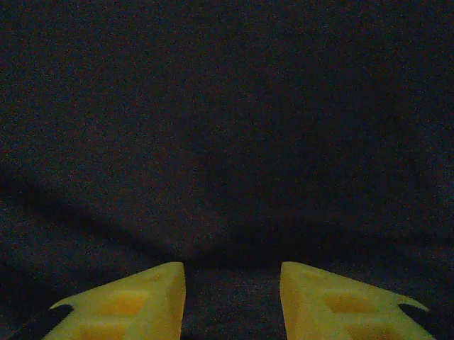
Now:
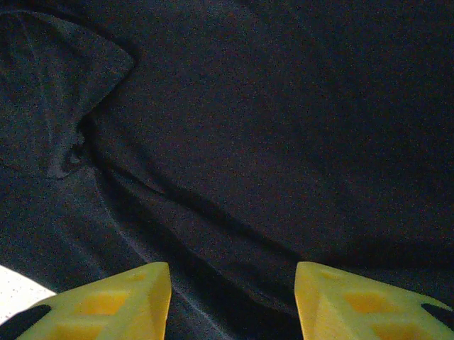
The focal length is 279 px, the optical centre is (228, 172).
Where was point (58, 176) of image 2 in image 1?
out of view
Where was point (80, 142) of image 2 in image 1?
out of view
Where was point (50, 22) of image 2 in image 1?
out of view
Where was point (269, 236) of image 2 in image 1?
[131, 229]
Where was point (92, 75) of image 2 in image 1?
out of view
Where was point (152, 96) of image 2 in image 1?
out of view
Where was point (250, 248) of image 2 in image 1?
[107, 245]
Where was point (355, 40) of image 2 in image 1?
out of view
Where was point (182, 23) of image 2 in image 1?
out of view
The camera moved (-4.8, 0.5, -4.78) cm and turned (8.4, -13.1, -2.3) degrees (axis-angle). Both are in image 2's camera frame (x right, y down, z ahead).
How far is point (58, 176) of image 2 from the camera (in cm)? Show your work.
In image 1: out of view, so can't triangulate
Estimated depth ≈ 24.6 cm
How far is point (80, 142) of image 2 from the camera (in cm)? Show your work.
In image 1: out of view, so can't triangulate
Estimated depth ≈ 24.3 cm
